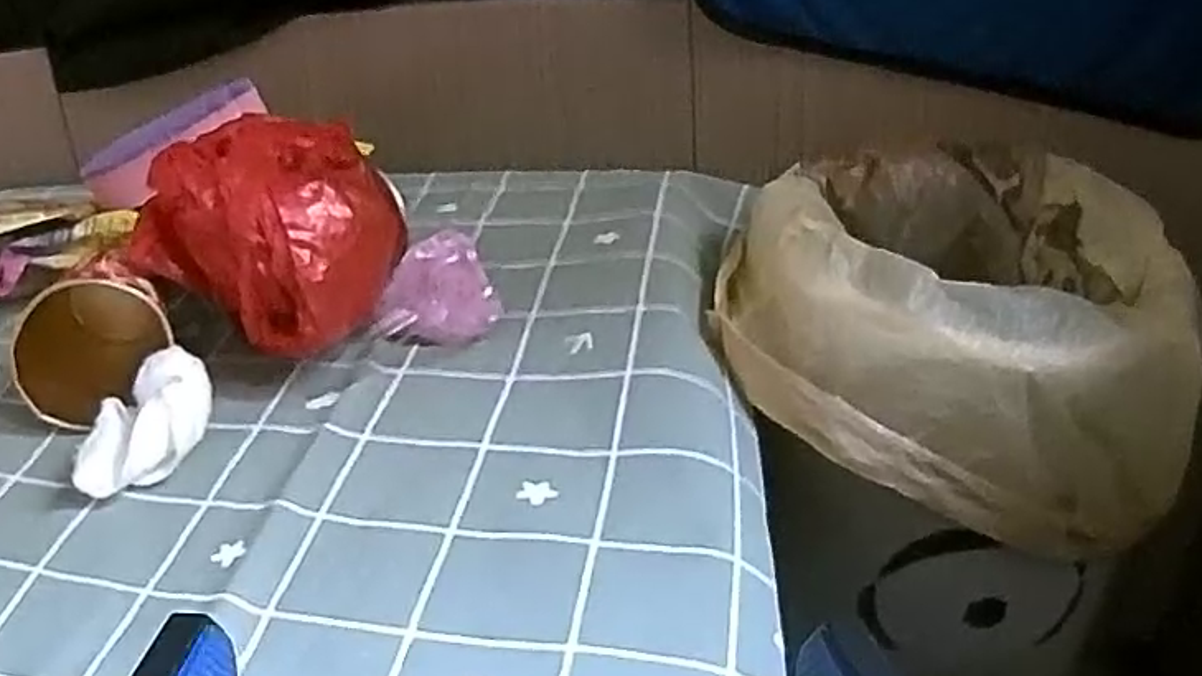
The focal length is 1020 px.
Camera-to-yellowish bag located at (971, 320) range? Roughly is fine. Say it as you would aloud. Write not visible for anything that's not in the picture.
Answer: Three hundred eighty-one millimetres
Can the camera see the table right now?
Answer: Yes
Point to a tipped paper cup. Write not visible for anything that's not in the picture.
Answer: (89, 345)
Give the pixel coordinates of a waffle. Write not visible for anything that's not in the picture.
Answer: not visible
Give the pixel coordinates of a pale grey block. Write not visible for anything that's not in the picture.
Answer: not visible
